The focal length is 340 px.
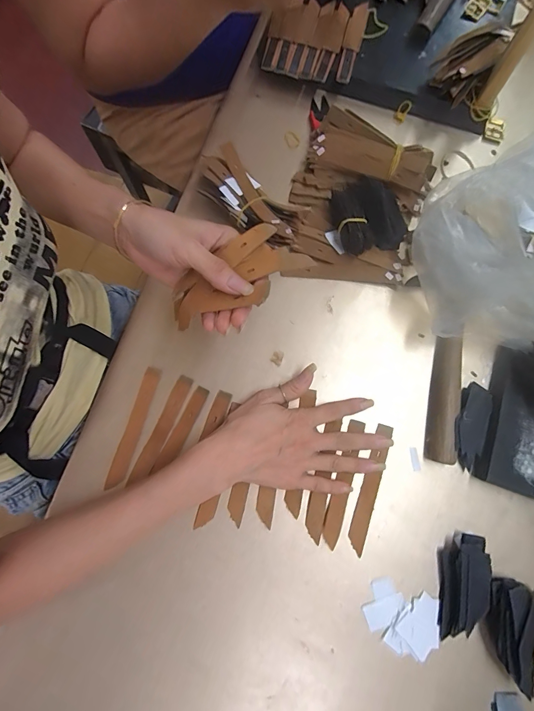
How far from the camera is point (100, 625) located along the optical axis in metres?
0.311

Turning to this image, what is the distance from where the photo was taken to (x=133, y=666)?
1.023ft

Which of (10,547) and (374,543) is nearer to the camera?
(10,547)

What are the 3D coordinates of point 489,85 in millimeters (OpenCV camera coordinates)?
(251, -305, 386)

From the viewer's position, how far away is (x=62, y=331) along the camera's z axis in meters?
0.384

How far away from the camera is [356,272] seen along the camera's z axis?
38.7 centimetres

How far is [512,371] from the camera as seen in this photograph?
1.137ft

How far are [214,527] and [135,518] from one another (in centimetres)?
8.1

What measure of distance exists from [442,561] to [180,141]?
66.1cm

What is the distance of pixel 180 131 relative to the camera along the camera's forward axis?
1.777 feet

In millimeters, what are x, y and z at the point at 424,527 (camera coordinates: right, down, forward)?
(156, 171, 339)

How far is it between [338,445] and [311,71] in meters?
0.449

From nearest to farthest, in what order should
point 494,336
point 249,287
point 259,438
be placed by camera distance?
point 249,287 < point 259,438 < point 494,336

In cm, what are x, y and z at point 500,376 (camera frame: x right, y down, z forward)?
(24.1, 2.2, 35.4)

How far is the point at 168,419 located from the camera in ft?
1.172

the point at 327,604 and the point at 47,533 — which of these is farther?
the point at 327,604

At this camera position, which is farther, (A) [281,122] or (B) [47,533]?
(A) [281,122]

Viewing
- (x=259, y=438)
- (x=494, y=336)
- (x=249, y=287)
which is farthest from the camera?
(x=494, y=336)

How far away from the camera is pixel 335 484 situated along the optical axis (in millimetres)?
336

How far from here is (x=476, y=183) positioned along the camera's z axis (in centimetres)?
33.4

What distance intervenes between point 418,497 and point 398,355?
0.480 ft

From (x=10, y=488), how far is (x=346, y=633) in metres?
0.395

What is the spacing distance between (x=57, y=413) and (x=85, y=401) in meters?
0.030
